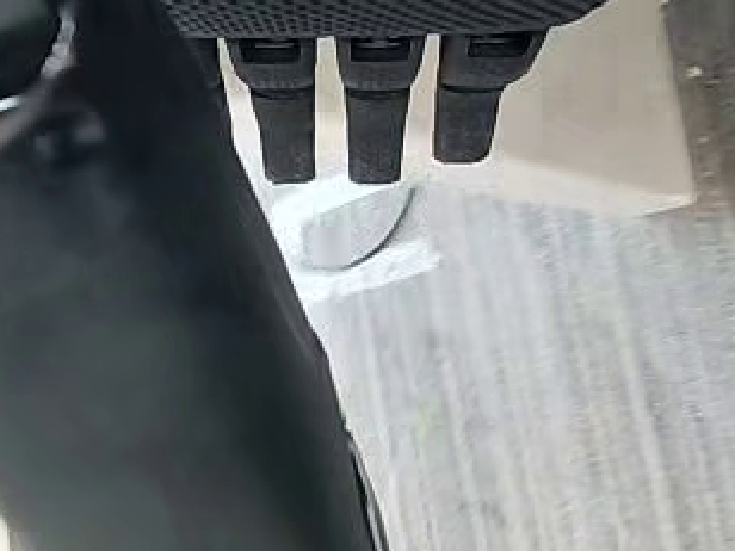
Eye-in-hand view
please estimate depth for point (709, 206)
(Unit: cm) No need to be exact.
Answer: That's 64 centimetres.
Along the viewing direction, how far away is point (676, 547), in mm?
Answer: I'd estimate 661 millimetres.
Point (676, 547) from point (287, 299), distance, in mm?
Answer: Around 697 millimetres, point to point.
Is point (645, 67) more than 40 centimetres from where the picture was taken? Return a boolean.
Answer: True
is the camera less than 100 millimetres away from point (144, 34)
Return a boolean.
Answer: True
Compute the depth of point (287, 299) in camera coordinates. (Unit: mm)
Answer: Depth: 66 millimetres.
